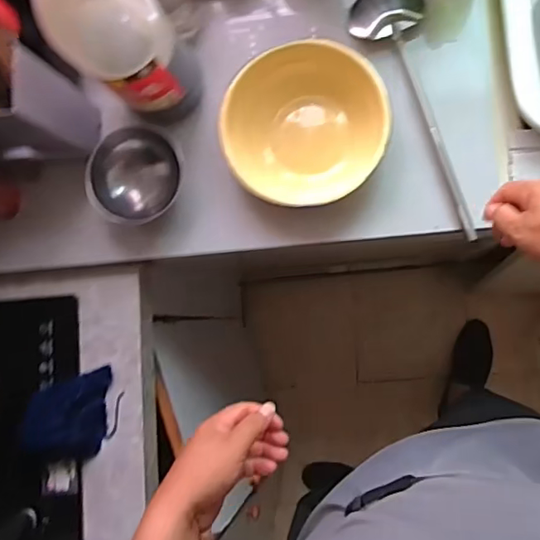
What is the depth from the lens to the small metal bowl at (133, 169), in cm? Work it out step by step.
Edge pixels: (133, 125), (133, 225)
Actual size parallel to the image plane ≈ 13.6 cm
Size in pixels = 225 - 125 = 100 px
Focal length ≈ 540 px
Depth = focal length · actual size / size in pixels = 540 · 13.6 / 100 = 73.4 cm
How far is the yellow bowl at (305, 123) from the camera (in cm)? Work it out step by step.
Edge pixels: (218, 123), (391, 123)
Actual size parallel to the image plane ≈ 24.1 cm
Size in pixels = 391 - 218 = 173 px
Depth = focal length · actual size / size in pixels = 540 · 24.1 / 173 = 75.2 cm
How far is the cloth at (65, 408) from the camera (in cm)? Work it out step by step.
Edge pixels: (81, 373), (81, 462)
Actual size parallel to the image plane ≈ 12.7 cm
Size in pixels = 462 - 373 = 89 px
Depth = focal length · actual size / size in pixels = 540 · 12.7 / 89 = 77.1 cm
